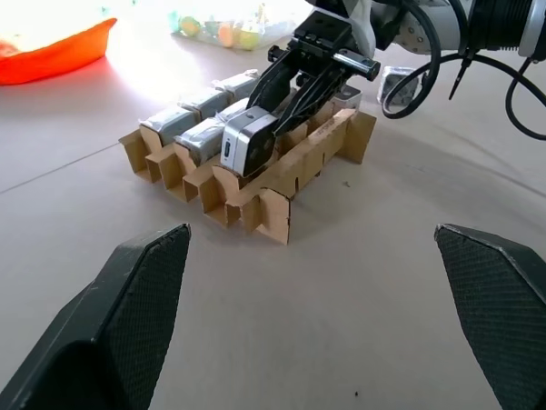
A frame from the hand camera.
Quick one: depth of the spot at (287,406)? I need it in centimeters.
17.6 cm or so.
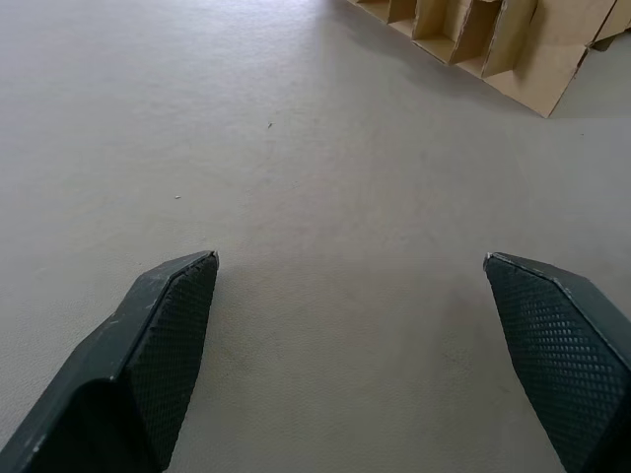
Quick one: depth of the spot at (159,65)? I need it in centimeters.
16.0 cm or so.
